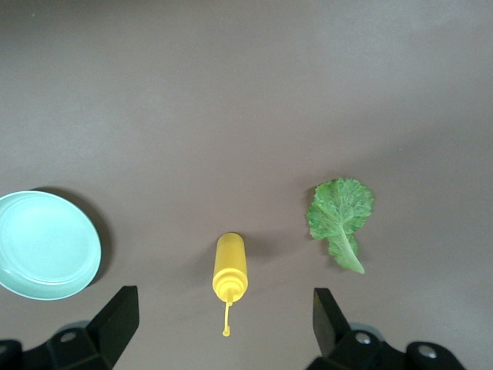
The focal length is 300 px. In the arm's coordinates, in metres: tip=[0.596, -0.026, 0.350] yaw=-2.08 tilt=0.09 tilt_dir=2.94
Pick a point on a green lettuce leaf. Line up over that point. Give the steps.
Green lettuce leaf: at (340, 210)
Going straight down, the gripper lands at: (233, 179)
Error right in the picture ≈ 0.179 m
Error up in the picture ≈ -0.052 m
Picture right, in the arm's axes = (cos(yaw), sin(yaw)) = (cos(-2.08), sin(-2.08)) = (-0.487, -0.873)
Picture up, in the arm's axes = (-sin(yaw), cos(yaw)) = (0.873, -0.487)
Move = error right × picture right + error up × picture up = 0.179 × (-0.487, -0.873) + (-0.052) × (0.873, -0.487) = (-0.133, -0.131) m
Target = tip + move = (0.596, -0.026) + (-0.133, -0.131) = (0.463, -0.157) m
Distance to move = √((-0.133)² + (-0.131)²) = 0.187 m
Lined up before moving (within 0.02 m)? 0.187 ≥ 0.02, so no
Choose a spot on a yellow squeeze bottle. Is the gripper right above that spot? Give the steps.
Yellow squeeze bottle: at (229, 281)
Going straight down, the gripper lands at: (233, 179)
Error right in the picture ≈ -0.007 m
Error up in the picture ≈ -0.109 m
Picture right, in the arm's axes = (cos(yaw), sin(yaw)) = (cos(-2.08), sin(-2.08)) = (-0.487, -0.873)
Picture up, in the arm's axes = (-sin(yaw), cos(yaw)) = (0.873, -0.487)
Move = error right × picture right + error up × picture up = -0.007 × (-0.487, -0.873) + (-0.109) × (0.873, -0.487) = (-0.092, 0.059) m
Target = tip + move = (0.596, -0.026) + (-0.092, 0.059) = (0.504, 0.033) m
Distance to move = √((-0.092)² + 0.059²) = 0.109 m
Lined up (within 0.02 m)? 0.109 ≥ 0.02, so no
